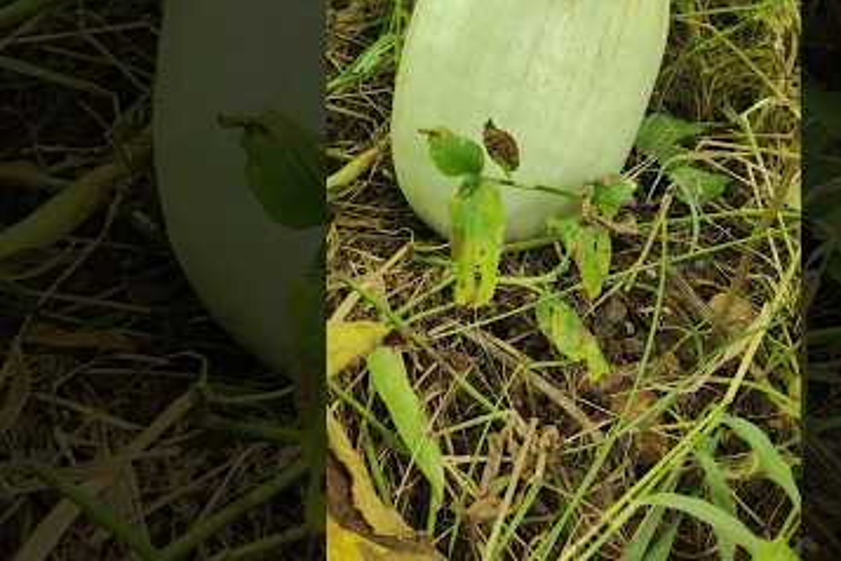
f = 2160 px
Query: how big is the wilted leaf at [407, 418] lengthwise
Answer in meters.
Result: Roughly 0.12 meters at its longest.
